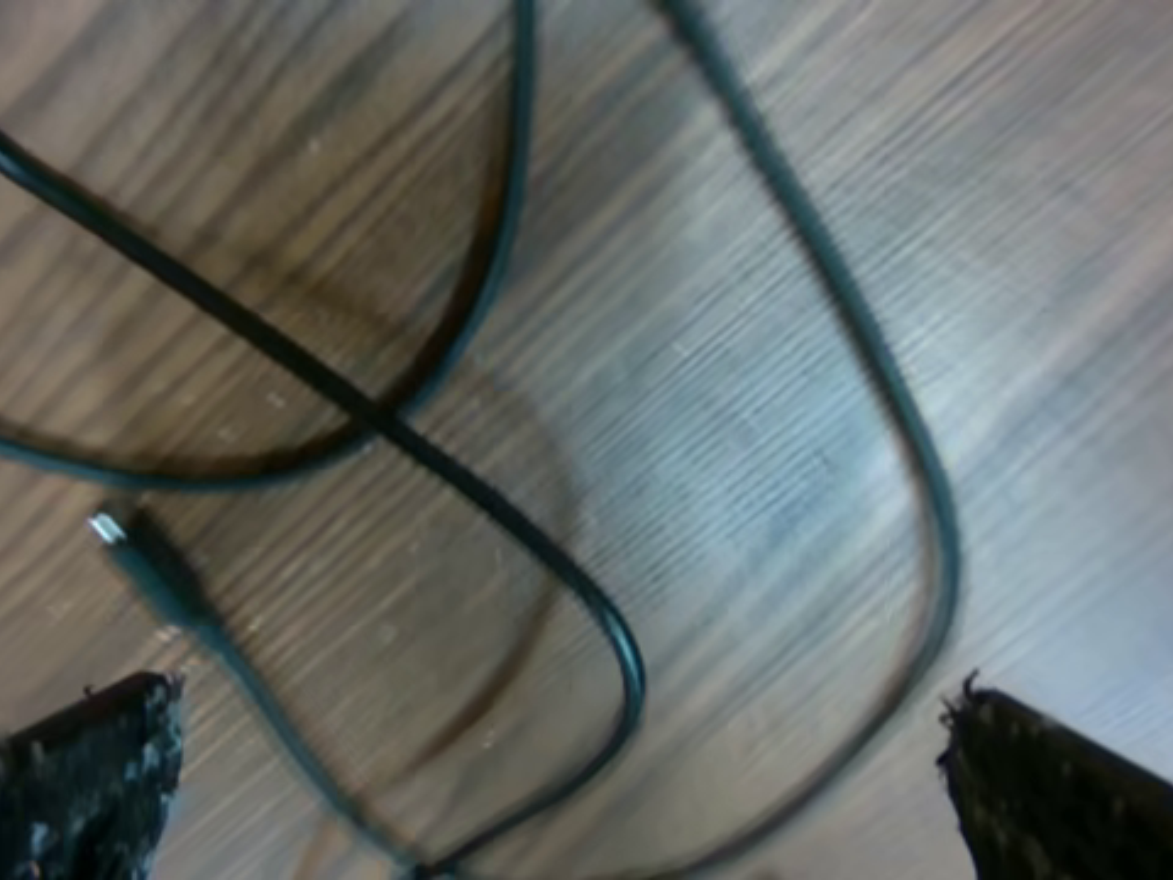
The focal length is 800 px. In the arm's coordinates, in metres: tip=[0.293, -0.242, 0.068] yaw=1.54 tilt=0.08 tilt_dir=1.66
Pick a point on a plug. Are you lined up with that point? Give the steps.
Plug: pixel (147, 565)
Going straight down, the gripper lands at: (541, 443)
Error right in the picture ≈ -0.083 m
Error up in the picture ≈ -0.026 m
Picture right, in the arm's axes = (cos(yaw), sin(yaw)) = (cos(1.54), sin(1.54)) = (0.031, 1.000)
Picture up, in the arm's axes = (-sin(yaw), cos(yaw)) = (-1.000, 0.031)
Move = error right * picture right + error up * picture up = -0.083 * (0.031, 1.000) + (-0.026) * (-1.000, 0.031) = (0.023, -0.084) m
Target = tip + move = (0.293, -0.242) + (0.023, -0.084) = (0.316, -0.326) m
Distance to move = sqrt(0.023^2 + (-0.084)^2) = 0.087 m
Lined up (within 0.02 m)? 0.087 >= 0.02, so no
